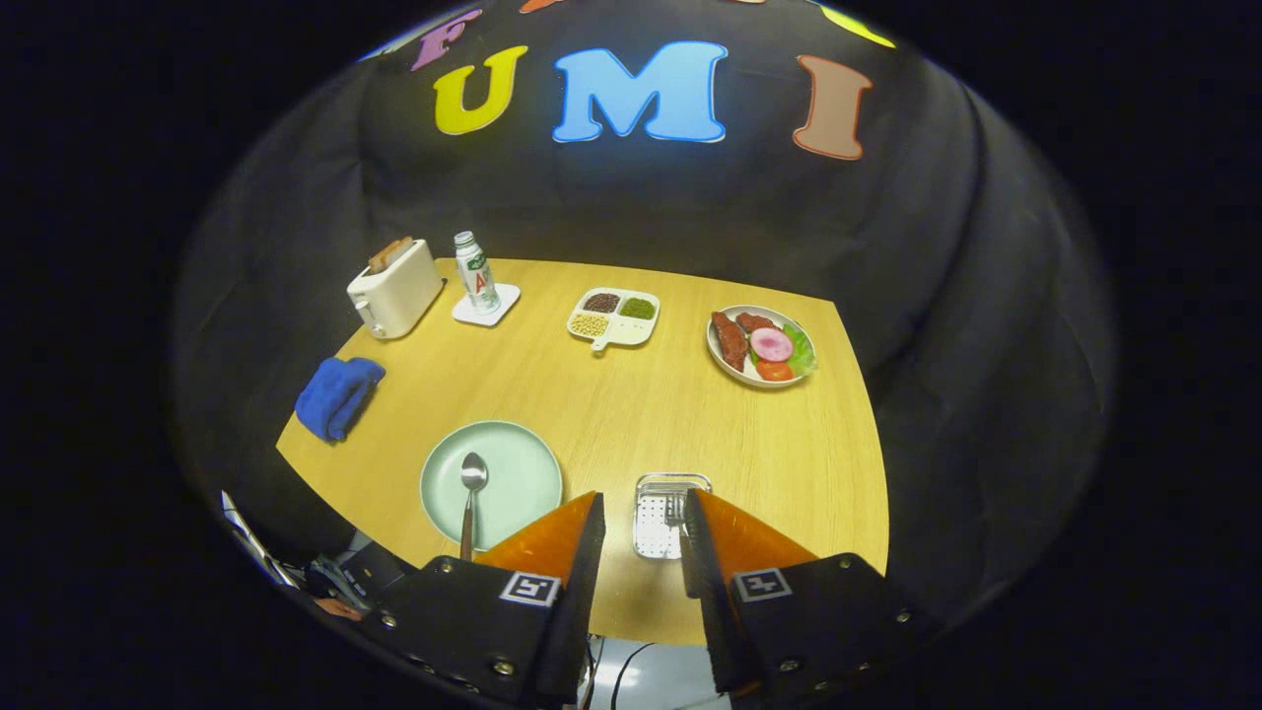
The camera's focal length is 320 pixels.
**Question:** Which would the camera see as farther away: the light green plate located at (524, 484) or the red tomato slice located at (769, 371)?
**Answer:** the red tomato slice

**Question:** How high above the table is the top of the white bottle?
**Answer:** 19.7 cm

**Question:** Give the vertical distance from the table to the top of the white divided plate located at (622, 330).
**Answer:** 1.7 cm

